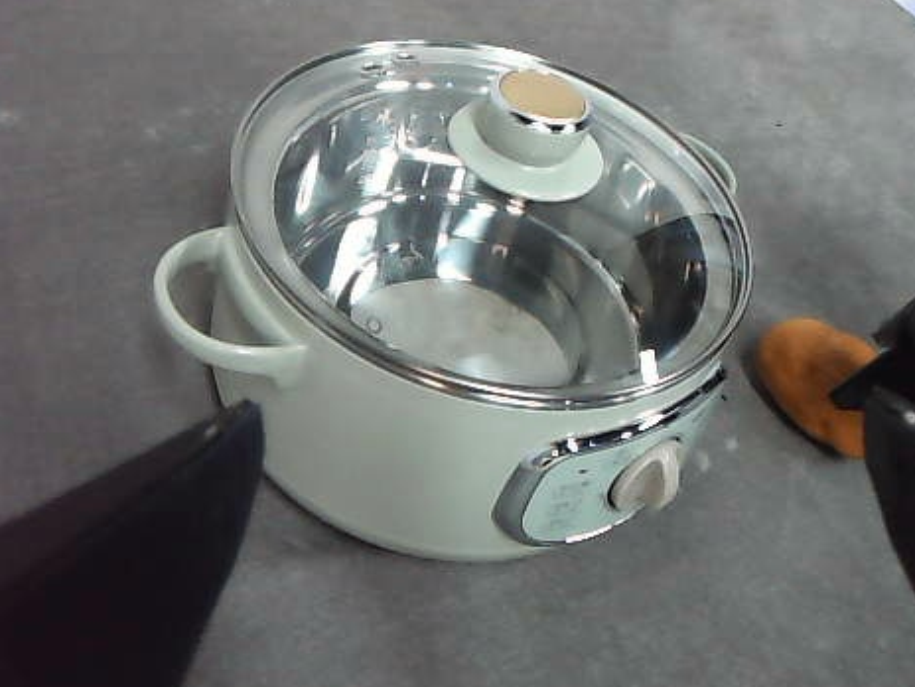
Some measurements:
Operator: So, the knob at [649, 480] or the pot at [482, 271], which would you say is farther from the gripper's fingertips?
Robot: pot
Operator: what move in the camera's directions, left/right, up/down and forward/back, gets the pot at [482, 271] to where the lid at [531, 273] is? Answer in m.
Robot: 0.030 to the right; 0.001 down; 0.008 back
